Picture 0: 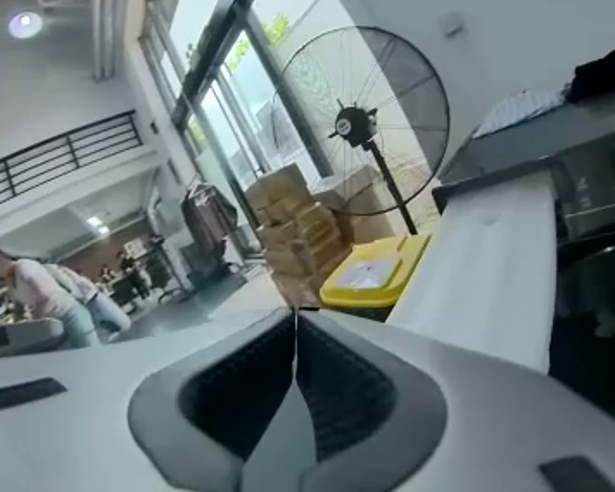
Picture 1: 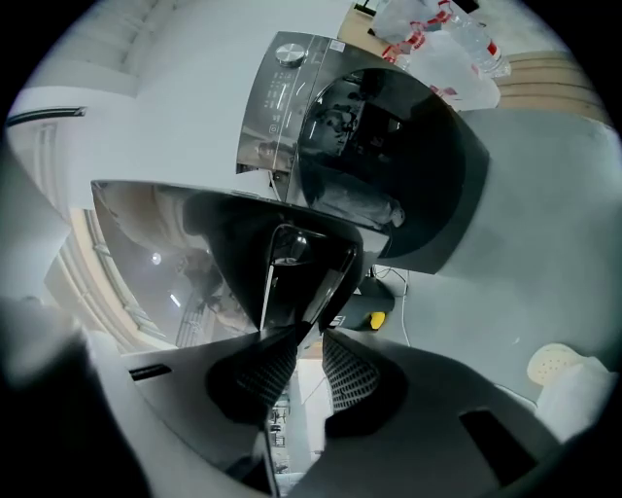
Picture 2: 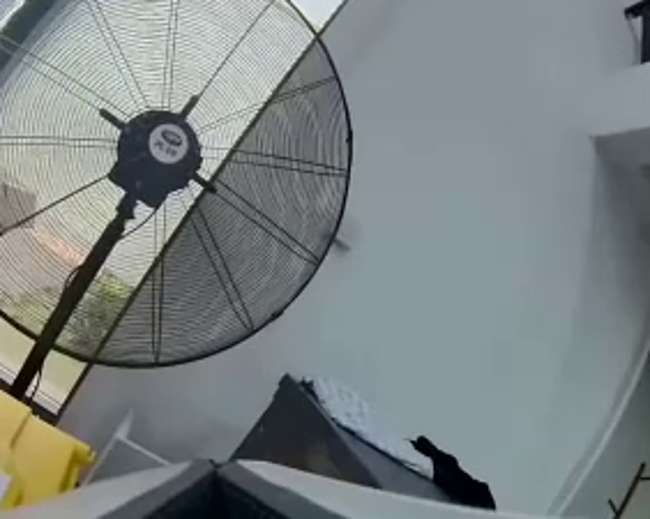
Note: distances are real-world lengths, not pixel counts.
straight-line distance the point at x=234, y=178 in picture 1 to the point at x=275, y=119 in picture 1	0.9 meters
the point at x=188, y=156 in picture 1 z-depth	0.8 meters
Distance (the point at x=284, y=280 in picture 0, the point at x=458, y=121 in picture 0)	1.3 meters
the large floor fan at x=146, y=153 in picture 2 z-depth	0.5 meters
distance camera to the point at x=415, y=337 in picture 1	0.6 meters
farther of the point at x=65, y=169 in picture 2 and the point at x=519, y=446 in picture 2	The point at x=519, y=446 in picture 2
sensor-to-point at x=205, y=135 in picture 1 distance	0.8 meters
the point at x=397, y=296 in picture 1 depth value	0.8 meters
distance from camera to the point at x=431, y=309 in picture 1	0.5 meters
